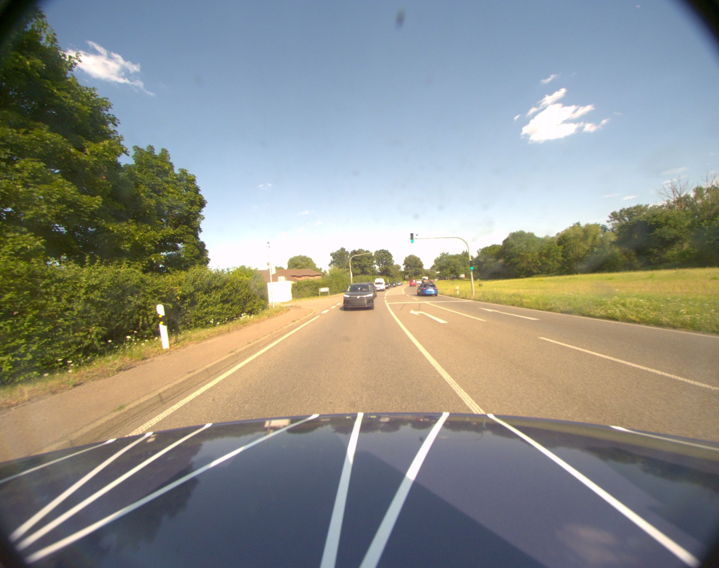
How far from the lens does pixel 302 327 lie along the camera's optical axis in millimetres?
10213

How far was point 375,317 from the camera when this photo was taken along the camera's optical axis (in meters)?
12.3

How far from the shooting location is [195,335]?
8178mm

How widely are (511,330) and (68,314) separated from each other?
35.3ft

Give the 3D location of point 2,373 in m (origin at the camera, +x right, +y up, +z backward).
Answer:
(-5.24, -1.27, -3.69)

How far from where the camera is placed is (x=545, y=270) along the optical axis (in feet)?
261

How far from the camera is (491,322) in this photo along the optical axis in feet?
31.2

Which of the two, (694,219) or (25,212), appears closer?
(25,212)

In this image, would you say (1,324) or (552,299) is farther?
(552,299)

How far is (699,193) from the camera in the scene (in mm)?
40956

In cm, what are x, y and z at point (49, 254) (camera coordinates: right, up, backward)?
(-777, 81, -630)

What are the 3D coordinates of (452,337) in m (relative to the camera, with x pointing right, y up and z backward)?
(2.68, -1.48, -7.41)

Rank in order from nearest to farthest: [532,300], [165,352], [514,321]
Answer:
[165,352] < [514,321] < [532,300]

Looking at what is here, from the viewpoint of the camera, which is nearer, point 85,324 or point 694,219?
point 85,324

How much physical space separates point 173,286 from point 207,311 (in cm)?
130

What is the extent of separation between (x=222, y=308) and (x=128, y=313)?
3.86 m

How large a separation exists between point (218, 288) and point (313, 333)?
4.16 meters

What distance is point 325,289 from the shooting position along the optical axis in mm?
35058

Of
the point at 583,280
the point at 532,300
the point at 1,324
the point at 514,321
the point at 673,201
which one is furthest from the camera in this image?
the point at 673,201

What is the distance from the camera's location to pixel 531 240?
7946cm

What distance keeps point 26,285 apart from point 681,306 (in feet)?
55.6

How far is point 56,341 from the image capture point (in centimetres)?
446

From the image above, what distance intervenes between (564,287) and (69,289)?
977 inches
